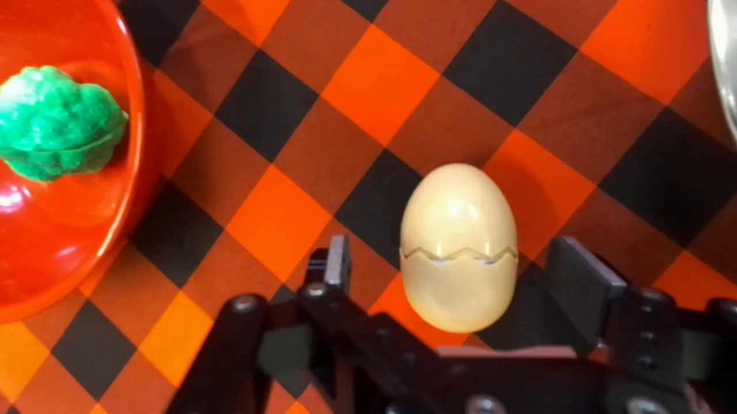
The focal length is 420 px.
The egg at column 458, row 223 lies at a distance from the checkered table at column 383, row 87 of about 8.3 centimetres.
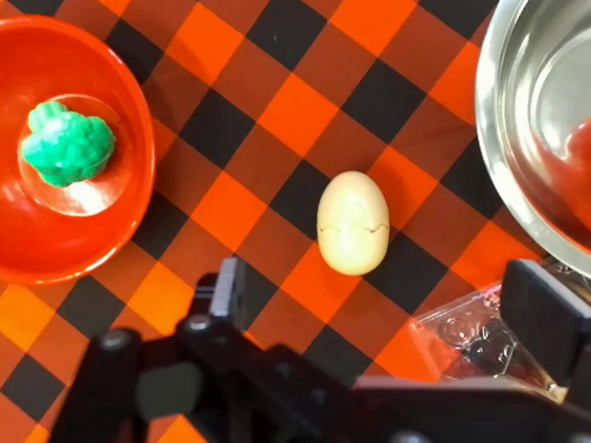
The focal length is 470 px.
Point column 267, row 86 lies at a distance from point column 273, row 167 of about 5.6 centimetres.
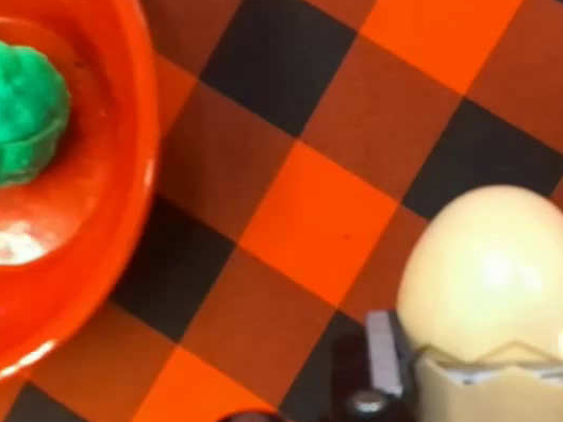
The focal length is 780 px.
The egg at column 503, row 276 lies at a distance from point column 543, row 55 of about 13.3 centimetres.
